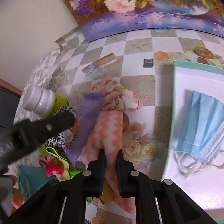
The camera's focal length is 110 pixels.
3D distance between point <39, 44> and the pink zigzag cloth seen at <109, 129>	0.651 meters
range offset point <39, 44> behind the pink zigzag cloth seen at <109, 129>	0.310 meters
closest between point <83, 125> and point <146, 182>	point <146, 182>
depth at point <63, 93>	0.269 meters
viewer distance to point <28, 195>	0.098 meters
